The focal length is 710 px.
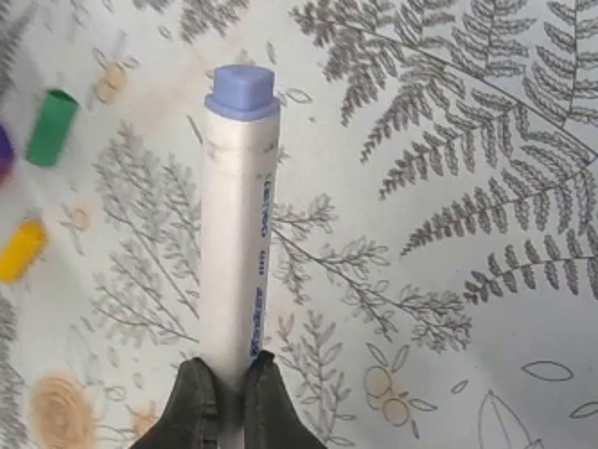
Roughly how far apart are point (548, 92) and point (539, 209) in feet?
0.097

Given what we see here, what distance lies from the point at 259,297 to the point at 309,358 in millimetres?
101

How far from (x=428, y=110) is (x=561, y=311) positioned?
65 mm

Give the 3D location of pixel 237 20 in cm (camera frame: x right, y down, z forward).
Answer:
(-2.1, -6.7, 23.8)

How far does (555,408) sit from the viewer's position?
0.186m

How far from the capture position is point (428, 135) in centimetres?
20.4

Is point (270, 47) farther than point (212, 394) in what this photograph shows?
Yes

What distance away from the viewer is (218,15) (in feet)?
0.796

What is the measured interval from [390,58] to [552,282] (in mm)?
77

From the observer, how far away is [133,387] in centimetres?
26.7

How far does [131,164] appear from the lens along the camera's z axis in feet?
0.868

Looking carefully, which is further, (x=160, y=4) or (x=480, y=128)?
(x=160, y=4)

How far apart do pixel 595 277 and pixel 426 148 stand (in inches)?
2.22

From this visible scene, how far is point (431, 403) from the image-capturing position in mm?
204

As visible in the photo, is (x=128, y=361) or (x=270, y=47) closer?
(x=270, y=47)

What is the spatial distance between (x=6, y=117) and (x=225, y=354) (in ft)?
0.720

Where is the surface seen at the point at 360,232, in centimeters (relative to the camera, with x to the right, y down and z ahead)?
(1.8, 0.3, 21.5)

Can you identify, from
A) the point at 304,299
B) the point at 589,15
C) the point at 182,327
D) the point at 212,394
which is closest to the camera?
the point at 212,394

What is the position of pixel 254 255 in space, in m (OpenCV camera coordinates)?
(-0.008, 0.006, 0.124)

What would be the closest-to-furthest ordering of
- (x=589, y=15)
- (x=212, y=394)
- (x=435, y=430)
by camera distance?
1. (x=212, y=394)
2. (x=589, y=15)
3. (x=435, y=430)

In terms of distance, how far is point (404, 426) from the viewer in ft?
0.683

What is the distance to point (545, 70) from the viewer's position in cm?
18.8

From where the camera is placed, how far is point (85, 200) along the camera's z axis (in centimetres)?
27.8
